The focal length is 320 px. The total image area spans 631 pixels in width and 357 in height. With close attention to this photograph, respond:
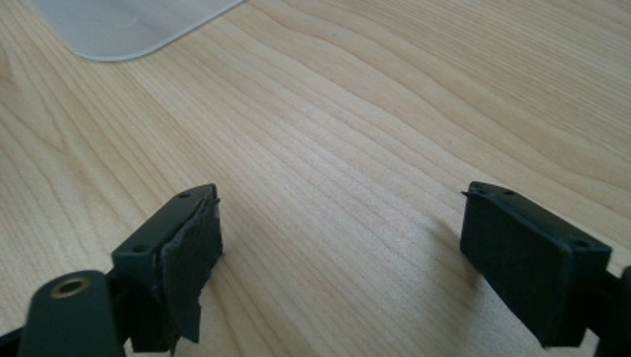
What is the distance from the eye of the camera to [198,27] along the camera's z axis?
157 millimetres

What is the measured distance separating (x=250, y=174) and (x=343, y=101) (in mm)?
49

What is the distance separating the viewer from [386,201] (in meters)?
0.112

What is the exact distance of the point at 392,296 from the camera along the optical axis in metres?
0.097

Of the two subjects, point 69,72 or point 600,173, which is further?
point 69,72

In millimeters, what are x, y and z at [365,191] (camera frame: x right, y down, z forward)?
(18, 4, 114)

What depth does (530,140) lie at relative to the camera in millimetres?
124

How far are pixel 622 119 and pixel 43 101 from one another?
0.238m

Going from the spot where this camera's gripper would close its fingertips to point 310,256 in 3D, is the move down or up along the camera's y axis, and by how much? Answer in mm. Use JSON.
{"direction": "down", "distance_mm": 18}

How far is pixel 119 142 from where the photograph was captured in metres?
0.125

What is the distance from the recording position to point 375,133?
126mm

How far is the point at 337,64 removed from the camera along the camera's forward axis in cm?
14.5

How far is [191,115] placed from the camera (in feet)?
0.429

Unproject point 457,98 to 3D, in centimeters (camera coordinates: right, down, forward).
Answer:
(6.0, -3.3, 13.5)

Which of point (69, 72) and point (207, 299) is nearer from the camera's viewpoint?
point (207, 299)

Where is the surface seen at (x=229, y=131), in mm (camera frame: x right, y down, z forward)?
(-33, -18, 127)

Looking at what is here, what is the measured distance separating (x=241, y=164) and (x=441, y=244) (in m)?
0.074

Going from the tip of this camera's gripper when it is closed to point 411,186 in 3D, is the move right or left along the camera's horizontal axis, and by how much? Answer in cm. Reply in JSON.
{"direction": "right", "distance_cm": 2.5}

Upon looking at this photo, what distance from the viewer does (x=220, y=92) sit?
0.448 feet

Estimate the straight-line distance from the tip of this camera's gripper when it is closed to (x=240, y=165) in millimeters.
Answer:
39

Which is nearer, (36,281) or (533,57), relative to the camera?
(36,281)

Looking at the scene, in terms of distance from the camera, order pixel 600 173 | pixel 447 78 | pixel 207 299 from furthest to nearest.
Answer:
1. pixel 447 78
2. pixel 600 173
3. pixel 207 299

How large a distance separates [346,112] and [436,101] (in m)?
0.038

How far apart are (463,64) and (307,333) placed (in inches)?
5.07

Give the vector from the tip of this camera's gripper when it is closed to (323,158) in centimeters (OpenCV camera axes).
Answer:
(-0.6, -1.4, 0.8)

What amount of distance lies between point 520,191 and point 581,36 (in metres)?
0.099

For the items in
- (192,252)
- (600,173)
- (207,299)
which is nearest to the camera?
(192,252)
